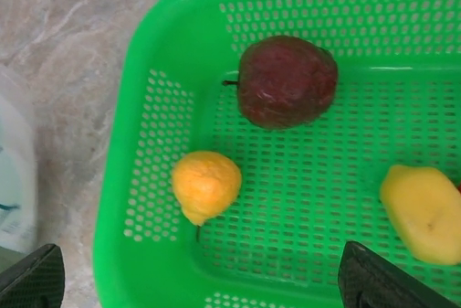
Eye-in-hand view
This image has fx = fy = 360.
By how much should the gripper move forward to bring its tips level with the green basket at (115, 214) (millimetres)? 126 millimetres
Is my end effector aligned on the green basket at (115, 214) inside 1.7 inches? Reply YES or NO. NO
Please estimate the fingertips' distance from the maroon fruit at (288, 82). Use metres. 0.188 metres
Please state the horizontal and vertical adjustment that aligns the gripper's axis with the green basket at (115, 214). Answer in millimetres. left by 58 millimetres, then down by 86 millimetres
